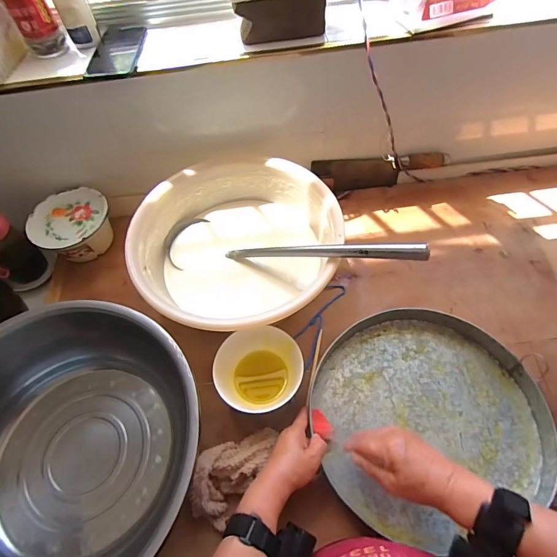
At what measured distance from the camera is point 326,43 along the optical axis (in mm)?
602

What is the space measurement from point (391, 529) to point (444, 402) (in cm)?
18.8

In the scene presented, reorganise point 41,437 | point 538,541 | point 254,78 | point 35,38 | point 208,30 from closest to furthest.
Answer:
point 538,541, point 41,437, point 35,38, point 208,30, point 254,78

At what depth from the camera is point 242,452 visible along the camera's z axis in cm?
50.6

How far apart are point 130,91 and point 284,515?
31.69 inches

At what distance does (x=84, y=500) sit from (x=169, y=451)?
0.121 meters

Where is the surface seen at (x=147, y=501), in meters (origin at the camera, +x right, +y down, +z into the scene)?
(-0.175, 0.298, 0.486)

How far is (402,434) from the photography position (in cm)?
41.4

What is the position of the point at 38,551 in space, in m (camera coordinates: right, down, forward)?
(-0.299, 0.341, 0.454)

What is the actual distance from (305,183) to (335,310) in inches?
9.18

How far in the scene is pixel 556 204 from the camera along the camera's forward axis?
0.759 meters

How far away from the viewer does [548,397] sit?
546 mm

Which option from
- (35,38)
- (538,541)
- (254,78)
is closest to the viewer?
(538,541)

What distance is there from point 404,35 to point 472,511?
2.185 ft

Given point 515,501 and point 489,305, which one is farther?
point 489,305

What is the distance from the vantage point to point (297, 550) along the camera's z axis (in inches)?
15.62

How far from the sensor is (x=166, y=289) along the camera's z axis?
0.641m

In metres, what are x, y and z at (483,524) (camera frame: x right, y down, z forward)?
(0.198, 0.237, 0.350)

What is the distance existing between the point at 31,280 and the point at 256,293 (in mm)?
486

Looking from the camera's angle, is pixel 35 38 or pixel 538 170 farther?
pixel 538 170

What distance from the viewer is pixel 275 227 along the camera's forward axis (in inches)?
27.89

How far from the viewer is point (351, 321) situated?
63.7 cm

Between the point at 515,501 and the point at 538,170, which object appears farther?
the point at 538,170
